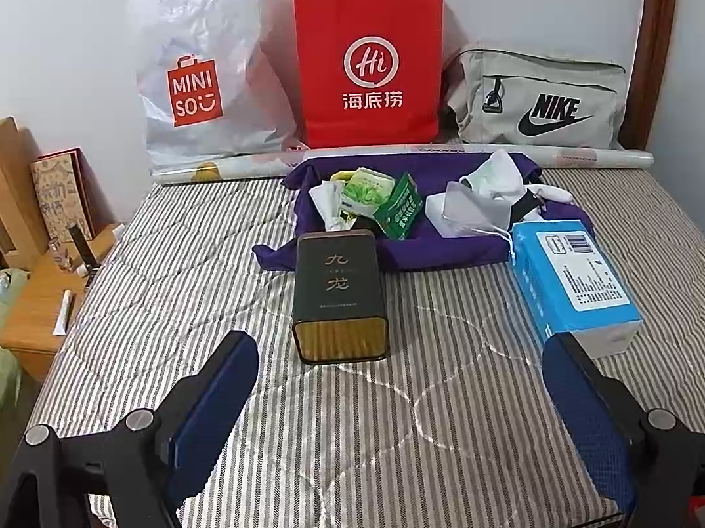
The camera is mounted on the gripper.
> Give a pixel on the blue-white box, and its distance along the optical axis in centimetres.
(574, 287), 35.3 centimeters
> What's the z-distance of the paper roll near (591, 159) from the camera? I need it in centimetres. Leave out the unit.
64.7
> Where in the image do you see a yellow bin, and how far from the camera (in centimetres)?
not in the image
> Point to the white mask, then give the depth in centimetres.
(463, 211), 48.0 centimeters
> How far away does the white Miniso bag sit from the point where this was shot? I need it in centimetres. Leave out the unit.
50.7
